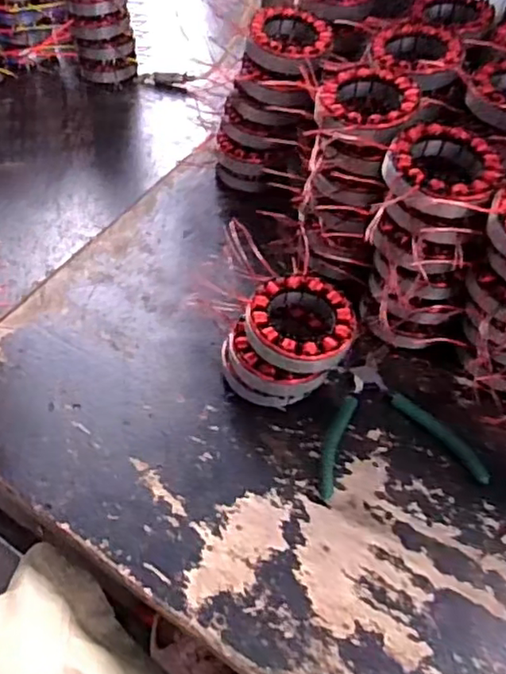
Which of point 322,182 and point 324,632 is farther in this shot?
point 322,182

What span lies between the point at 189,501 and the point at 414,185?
0.302 meters

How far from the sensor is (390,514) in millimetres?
504

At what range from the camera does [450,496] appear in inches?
20.42

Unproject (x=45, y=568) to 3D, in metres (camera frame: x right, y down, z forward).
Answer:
(-0.173, 0.192, 0.499)

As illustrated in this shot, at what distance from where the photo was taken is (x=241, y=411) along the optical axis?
550 mm

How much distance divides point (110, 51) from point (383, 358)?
0.588m

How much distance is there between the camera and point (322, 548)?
0.480m

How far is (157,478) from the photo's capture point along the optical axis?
50.1cm

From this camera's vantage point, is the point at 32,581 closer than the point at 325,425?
Yes

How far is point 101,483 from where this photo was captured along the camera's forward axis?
0.495m

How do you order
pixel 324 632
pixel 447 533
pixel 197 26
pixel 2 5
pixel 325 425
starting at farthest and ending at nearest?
pixel 197 26
pixel 2 5
pixel 325 425
pixel 447 533
pixel 324 632

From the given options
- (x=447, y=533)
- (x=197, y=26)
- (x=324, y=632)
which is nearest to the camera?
(x=324, y=632)

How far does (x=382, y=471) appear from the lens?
0.527 m

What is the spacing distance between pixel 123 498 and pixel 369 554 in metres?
0.194

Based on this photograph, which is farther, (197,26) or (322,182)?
(197,26)

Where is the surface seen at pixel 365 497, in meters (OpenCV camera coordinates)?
(0.087, 0.128, 0.510)

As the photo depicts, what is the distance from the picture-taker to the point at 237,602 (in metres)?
0.445

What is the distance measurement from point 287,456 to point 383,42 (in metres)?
0.411

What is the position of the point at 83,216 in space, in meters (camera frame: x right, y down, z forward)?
(-0.200, -0.142, 0.689)

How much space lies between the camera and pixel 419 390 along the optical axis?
58.5 cm

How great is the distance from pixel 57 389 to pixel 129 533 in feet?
0.509

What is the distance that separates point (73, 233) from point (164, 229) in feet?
0.341
